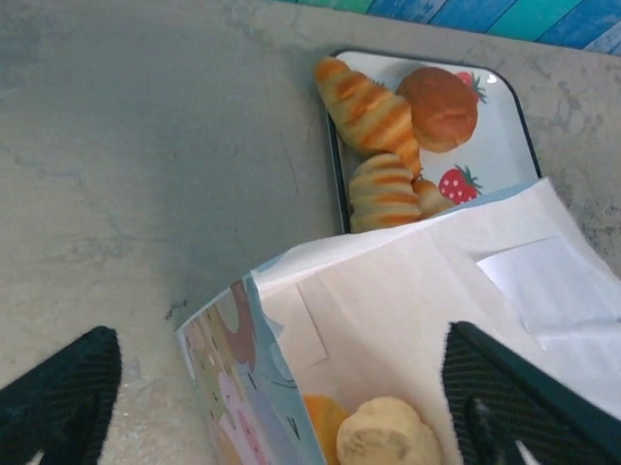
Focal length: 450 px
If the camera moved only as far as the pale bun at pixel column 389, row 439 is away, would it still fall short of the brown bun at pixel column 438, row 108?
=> yes
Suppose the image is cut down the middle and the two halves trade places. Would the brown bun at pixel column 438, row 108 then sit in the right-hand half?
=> no
